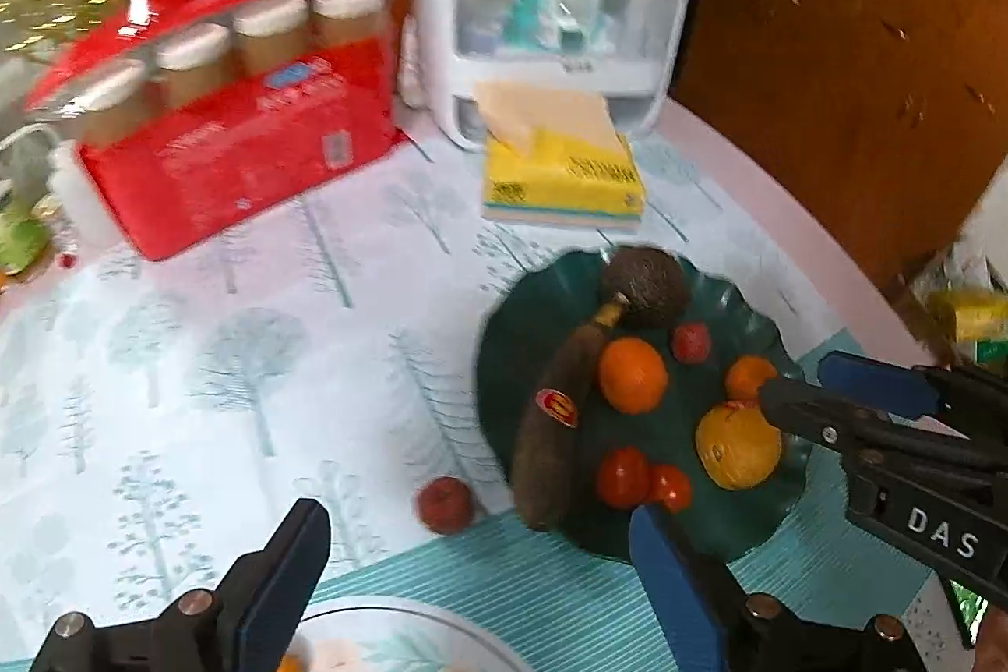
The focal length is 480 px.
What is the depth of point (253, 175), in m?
0.359
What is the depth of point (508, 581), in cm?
25.0
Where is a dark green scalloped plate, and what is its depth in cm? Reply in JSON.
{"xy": [556, 299], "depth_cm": 33.1}
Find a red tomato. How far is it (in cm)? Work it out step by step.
Location: (622, 486)
Edges: (623, 447), (623, 508)
Size in pixels = 508 - 447 = 61 px
Actual size ~ 3.4 cm
Distance from the camera = focal length * actual size / size in pixels = 480 * 3.4 / 61 = 26.8 cm
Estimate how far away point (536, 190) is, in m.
0.364
